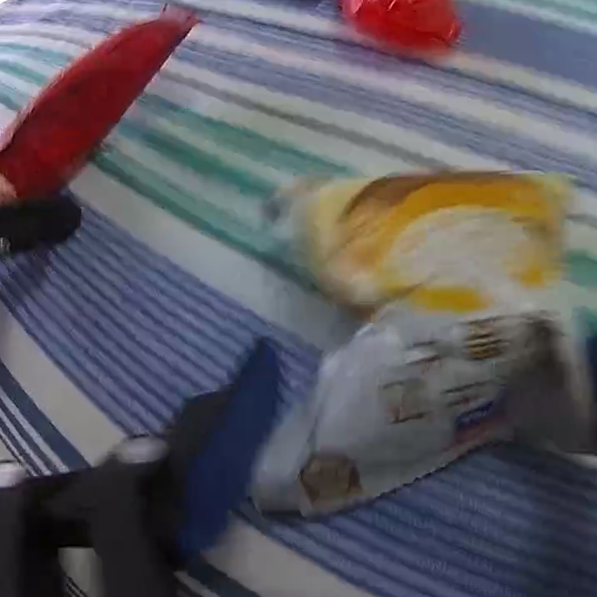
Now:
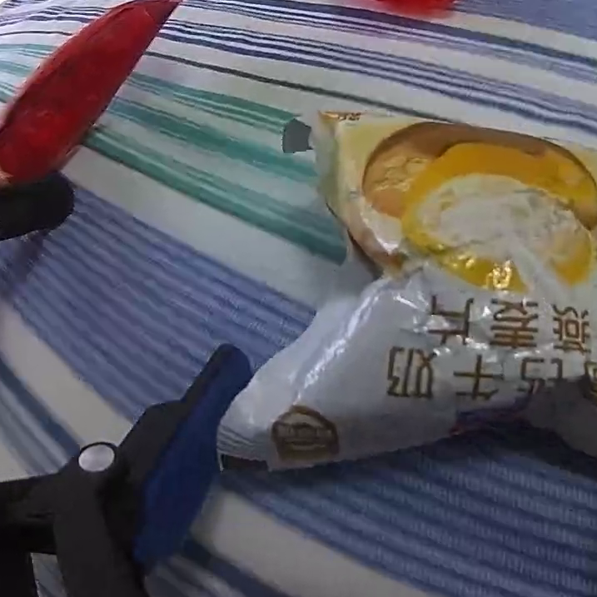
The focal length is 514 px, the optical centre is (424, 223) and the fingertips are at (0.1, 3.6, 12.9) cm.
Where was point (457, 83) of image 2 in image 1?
[456, 126]
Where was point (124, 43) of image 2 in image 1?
[135, 65]
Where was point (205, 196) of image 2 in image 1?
[207, 225]
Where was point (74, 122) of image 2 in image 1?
[84, 142]
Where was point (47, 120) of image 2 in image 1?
[58, 138]
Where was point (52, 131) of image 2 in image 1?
[63, 150]
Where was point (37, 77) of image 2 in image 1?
[49, 92]
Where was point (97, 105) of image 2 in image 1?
[106, 126]
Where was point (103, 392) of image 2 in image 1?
[107, 410]
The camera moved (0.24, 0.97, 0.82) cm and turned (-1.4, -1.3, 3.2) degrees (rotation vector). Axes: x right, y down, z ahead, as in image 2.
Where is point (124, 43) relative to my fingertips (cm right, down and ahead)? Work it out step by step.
In image 1: (135, 65)
Lens distortion: too large to triangulate
Estimated depth: about 17.0 cm
Right of the camera: about -12.0 cm
Down from the camera: about -7.1 cm
Offset = (right, down, depth) - fingertips = (-12.0, -7.1, 17.0) - (0.1, 3.6, 12.9) = (-12.1, -10.7, 4.1) cm
Would closing now pinch that exact spot? no
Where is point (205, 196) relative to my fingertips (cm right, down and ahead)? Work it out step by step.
In image 1: (207, 225)
Lens distortion: too large to triangulate
Estimated depth: about 15.7 cm
Right of the camera: about -7.2 cm
Down from the camera: about -0.9 cm
Offset = (right, down, depth) - fingertips = (-7.2, -0.9, 15.7) - (0.1, 3.6, 12.9) = (-7.3, -4.5, 2.8) cm
Would closing now pinch that exact spot? no
